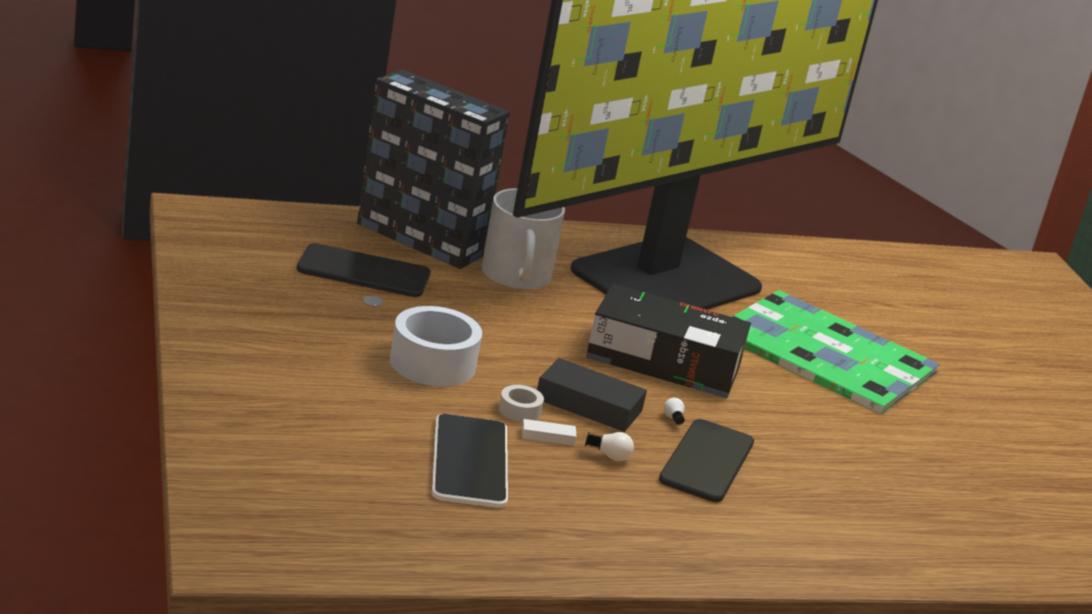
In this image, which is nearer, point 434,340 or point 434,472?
point 434,472

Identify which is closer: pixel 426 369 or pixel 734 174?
pixel 426 369

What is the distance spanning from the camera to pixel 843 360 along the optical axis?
2.219m

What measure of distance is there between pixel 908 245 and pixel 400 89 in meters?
0.808

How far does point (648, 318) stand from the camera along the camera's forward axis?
2117 millimetres

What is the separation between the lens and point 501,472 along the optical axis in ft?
6.136

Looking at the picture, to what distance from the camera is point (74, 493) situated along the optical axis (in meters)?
3.122

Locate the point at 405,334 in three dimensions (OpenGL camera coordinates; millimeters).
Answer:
(-156, -31, -2011)

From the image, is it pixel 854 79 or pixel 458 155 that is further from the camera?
pixel 854 79

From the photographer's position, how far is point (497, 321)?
2178 millimetres

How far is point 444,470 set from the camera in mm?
1855

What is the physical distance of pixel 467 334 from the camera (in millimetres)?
2062

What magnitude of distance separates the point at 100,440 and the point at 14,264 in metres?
0.688

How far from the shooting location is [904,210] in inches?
193.29

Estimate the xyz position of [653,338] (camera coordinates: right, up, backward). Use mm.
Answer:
(125, -37, -2101)

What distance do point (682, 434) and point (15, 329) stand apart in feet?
6.424

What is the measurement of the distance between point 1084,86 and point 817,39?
241.2 cm
